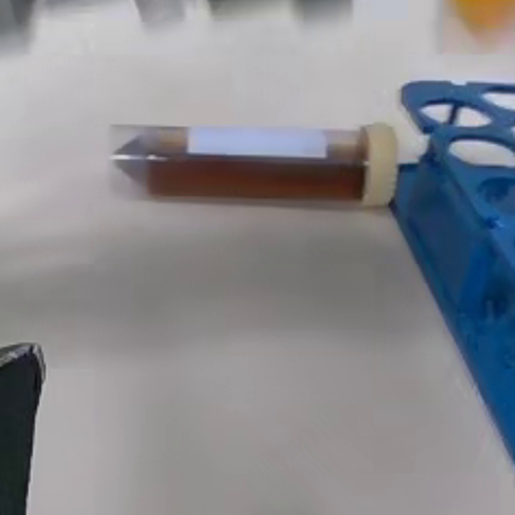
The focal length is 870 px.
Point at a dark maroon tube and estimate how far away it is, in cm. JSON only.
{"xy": [256, 162], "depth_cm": 33.4}
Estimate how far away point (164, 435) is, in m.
0.24
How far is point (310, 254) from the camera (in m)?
0.33
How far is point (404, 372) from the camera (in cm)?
27.6
